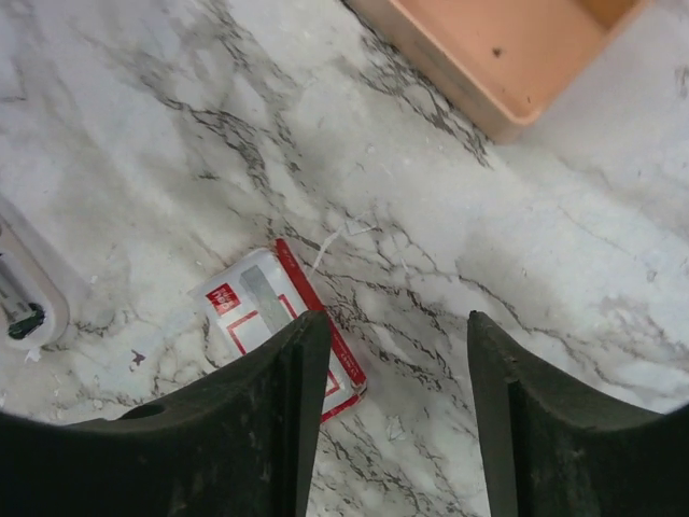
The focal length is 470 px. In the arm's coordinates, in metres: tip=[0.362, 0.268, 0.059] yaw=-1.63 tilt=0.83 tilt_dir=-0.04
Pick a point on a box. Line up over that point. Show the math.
Box: pixel (259, 307)
Where the gripper would land: (403, 302)
Error right in the image ≈ -0.055 m
Error up in the image ≈ 0.001 m
Image right, in the arm's axes = (cos(yaw), sin(yaw)) = (cos(-1.63), sin(-1.63)) = (-0.059, -0.998)
Image up, in the arm's axes = (-sin(yaw), cos(yaw)) = (0.998, -0.059)
Move = error right · image right + error up · image up = -0.055 · (-0.059, -0.998) + 0.001 · (0.998, -0.059) = (0.004, 0.055) m
New position = tip + move = (0.362, 0.268) + (0.004, 0.055) = (0.366, 0.323) m
Distance to move = √(0.004² + 0.055²) = 0.055 m
Lined up before the move (within 0.02 m)? 0.055 ≥ 0.02, so no
